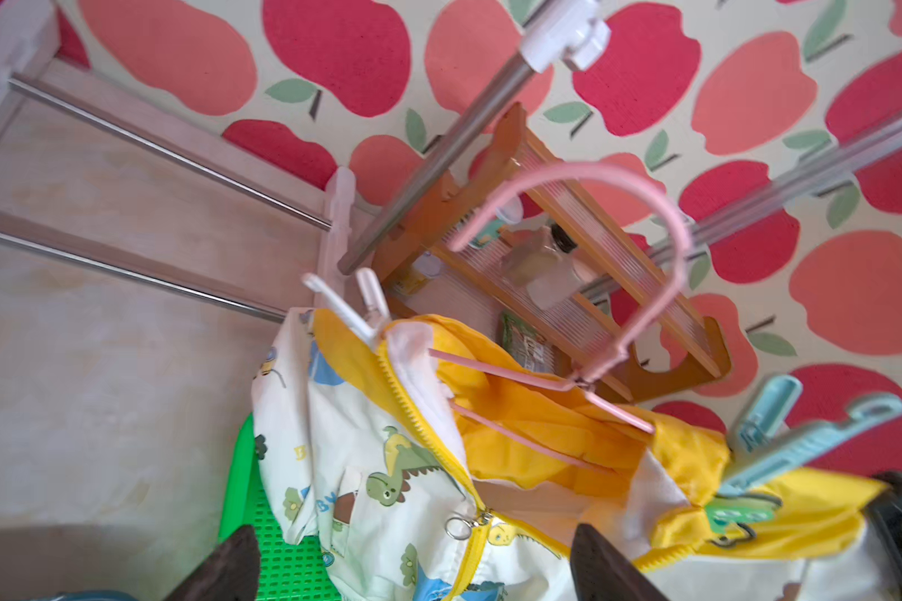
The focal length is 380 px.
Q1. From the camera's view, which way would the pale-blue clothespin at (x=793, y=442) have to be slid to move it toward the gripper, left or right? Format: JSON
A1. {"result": "left"}

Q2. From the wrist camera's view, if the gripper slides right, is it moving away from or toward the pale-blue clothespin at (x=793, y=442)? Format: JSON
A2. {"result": "toward"}

